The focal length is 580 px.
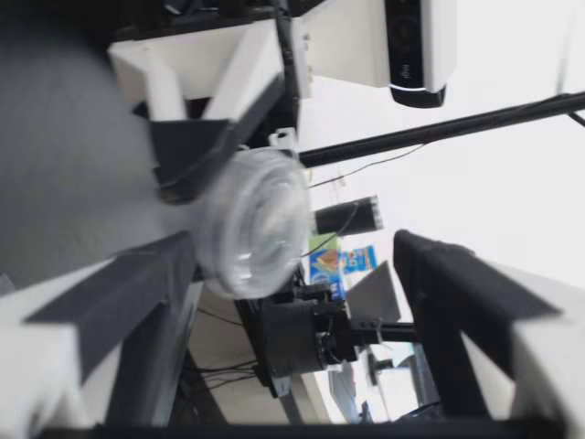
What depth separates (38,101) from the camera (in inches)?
15.30

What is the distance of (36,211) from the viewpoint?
14.31 inches

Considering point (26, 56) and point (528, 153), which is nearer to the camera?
point (26, 56)

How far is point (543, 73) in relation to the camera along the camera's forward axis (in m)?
1.729

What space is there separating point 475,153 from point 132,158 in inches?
62.27

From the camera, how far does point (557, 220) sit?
6.647 feet

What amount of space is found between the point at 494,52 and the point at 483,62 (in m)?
0.041

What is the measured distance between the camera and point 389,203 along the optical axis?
201.5 cm

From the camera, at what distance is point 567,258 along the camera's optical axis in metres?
2.088

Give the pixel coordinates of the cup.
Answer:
(252,223)

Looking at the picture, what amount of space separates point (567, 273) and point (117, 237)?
1.988m

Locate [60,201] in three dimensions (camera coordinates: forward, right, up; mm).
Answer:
(392, -168, 10)

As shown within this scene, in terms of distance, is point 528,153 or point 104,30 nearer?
point 104,30

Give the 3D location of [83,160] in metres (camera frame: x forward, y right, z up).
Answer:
(0.432, -0.168, 0.041)

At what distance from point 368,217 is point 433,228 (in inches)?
24.36

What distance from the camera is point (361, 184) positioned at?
6.509 ft

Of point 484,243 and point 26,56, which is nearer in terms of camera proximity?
point 26,56

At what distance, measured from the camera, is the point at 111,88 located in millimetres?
500
